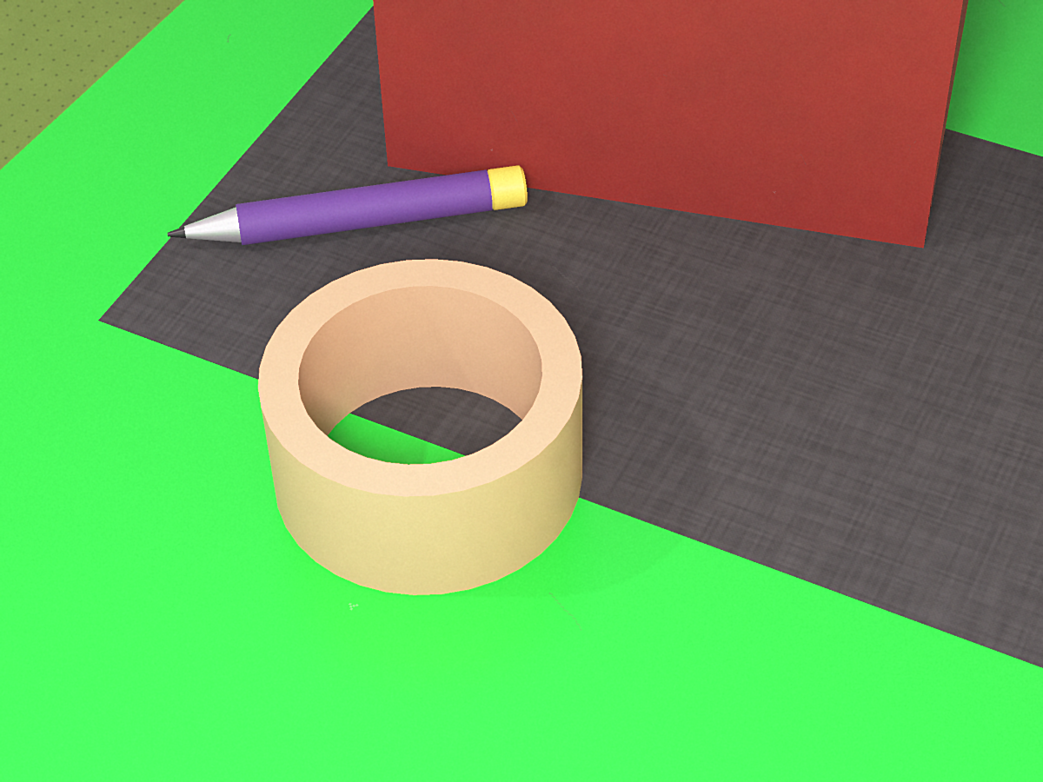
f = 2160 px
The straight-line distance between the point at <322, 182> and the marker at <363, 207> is 3 centimeters.
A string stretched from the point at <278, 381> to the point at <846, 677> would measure 20 centimeters.
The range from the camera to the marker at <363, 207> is 78 centimeters.
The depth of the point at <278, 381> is 67 centimeters.
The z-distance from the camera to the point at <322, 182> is 80 centimeters.
